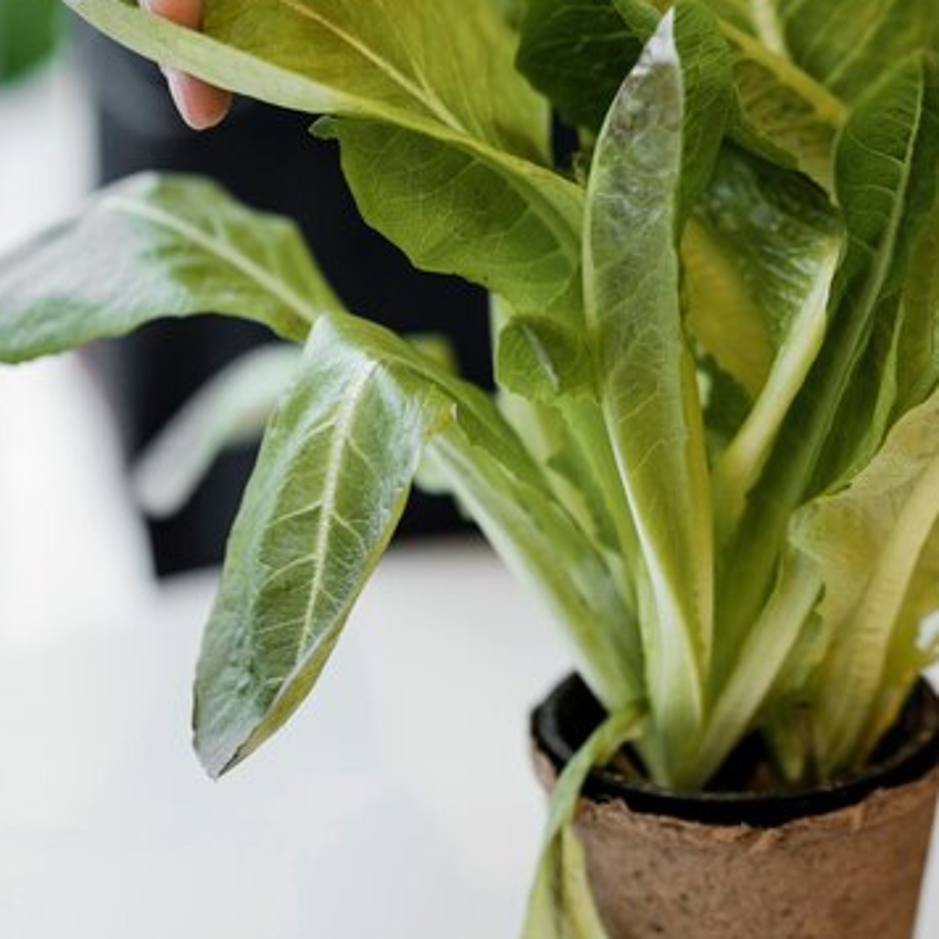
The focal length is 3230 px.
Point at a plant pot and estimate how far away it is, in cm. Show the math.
Pixel: (755, 861)
Edges: (586, 850), (924, 866)
Apparent size = √((924 - 586)² + (866 - 850)²) = 338 px
True size ≈ 6.9 cm
Distance = focal length × true size / apparent size = 3230 × 6.9 / 338 = 65.9 cm
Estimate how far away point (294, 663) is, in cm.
58.8
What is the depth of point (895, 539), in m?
0.651
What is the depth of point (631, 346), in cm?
63.2
